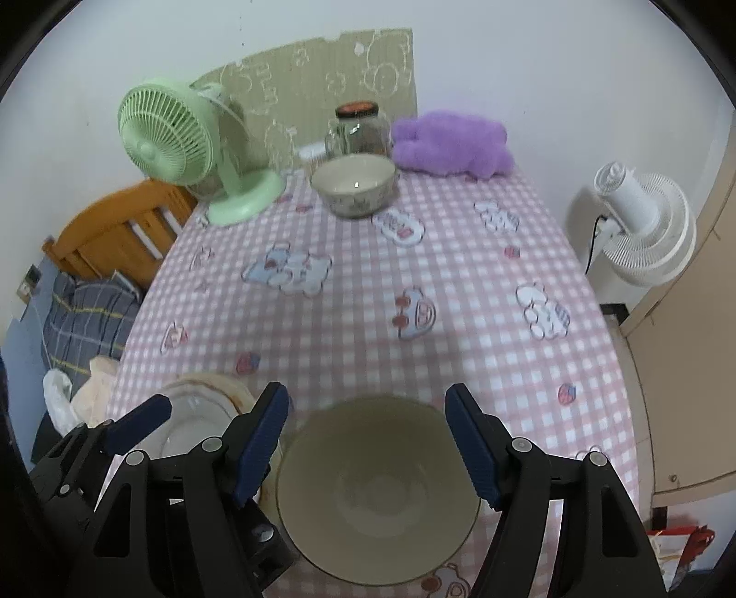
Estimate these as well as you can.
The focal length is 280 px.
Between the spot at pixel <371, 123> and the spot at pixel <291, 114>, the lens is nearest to the spot at pixel <371, 123>.
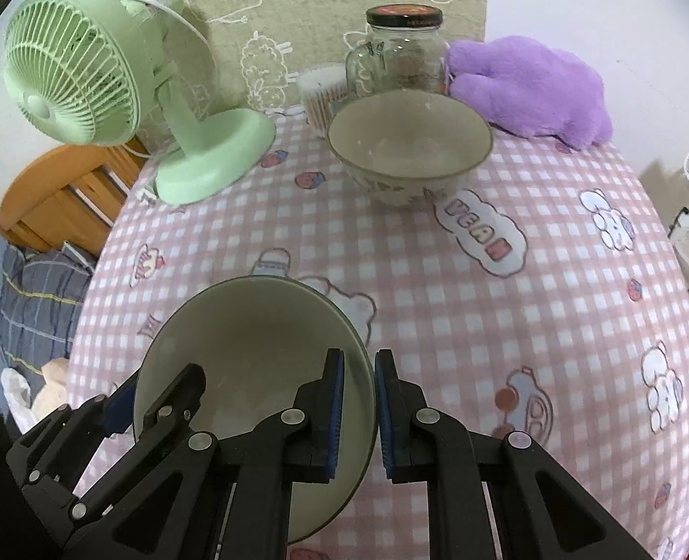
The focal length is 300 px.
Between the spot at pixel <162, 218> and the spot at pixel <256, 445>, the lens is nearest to the spot at pixel <256, 445>.
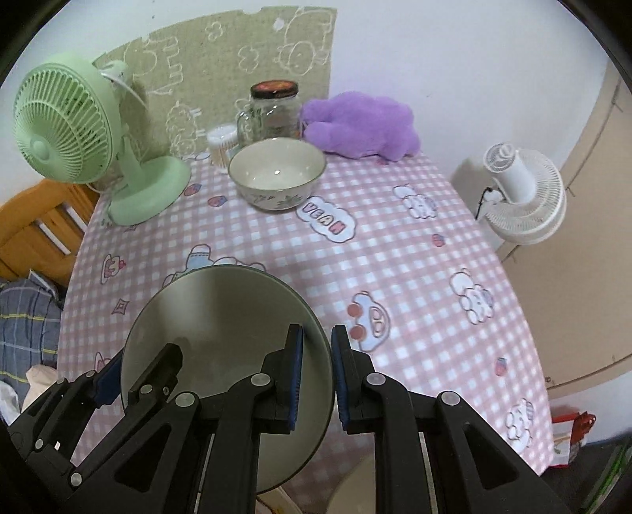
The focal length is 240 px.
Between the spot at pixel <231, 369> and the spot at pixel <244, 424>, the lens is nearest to the spot at pixel <244, 424>.
